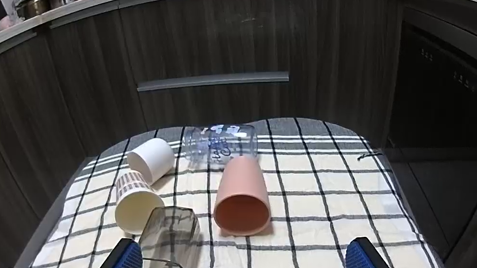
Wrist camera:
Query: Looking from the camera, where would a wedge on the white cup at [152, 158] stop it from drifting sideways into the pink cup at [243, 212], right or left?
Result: Right.
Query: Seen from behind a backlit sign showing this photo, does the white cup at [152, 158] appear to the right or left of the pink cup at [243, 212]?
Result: Right.
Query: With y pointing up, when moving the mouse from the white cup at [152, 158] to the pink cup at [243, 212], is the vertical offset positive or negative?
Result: Negative.
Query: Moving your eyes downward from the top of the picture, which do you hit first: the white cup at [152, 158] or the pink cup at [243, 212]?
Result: The white cup.
